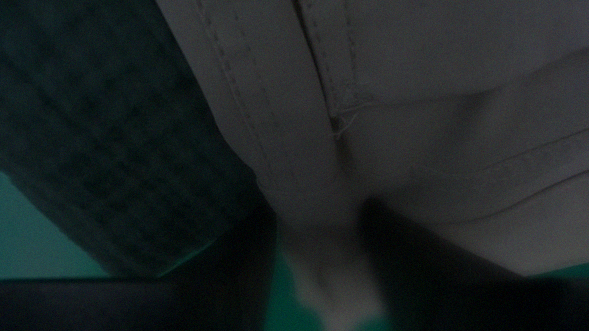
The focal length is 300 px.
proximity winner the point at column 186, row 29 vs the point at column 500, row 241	the point at column 186, row 29
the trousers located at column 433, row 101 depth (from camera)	8.5 cm
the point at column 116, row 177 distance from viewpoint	8.5 cm
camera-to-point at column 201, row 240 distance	10.3 cm
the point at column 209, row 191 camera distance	9.4 cm
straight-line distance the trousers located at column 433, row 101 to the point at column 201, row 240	8.7 cm
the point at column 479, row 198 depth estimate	10.2 cm
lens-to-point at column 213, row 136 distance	8.7 cm
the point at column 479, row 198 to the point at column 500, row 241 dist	2.6 cm
